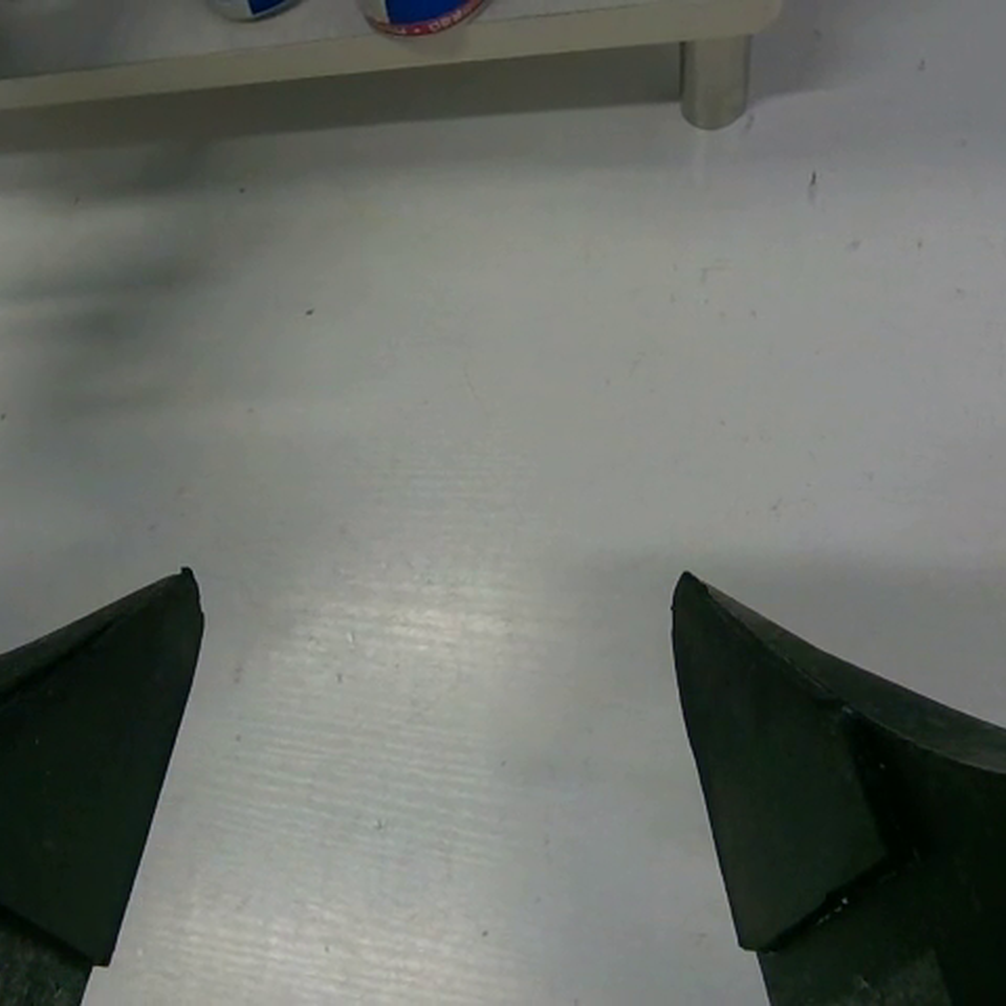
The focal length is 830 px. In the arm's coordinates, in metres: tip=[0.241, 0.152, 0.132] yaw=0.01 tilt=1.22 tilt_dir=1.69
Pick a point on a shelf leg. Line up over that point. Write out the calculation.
Shelf leg: at (717, 63)
Where the gripper would land: (561, 680)
Error right in the picture: about 0.068 m
Error up in the picture: about 0.202 m
Picture right, in the arm's axes = (cos(yaw), sin(yaw)) = (cos(0.01), sin(0.01)) = (1.000, 0.010)
Picture up, in the arm's axes = (-sin(yaw), cos(yaw)) = (-0.010, 1.000)
Move = error right * picture right + error up * picture up = 0.068 * (1.000, 0.010) + 0.202 * (-0.010, 1.000) = (0.066, 0.203) m
Goal = tip + move = (0.241, 0.152) + (0.066, 0.203) = (0.307, 0.355) m
Length of the move = sqrt(0.066^2 + 0.203^2) = 0.213 m
Lined up already (within 0.02 m)? 0.213 >= 0.02, so no
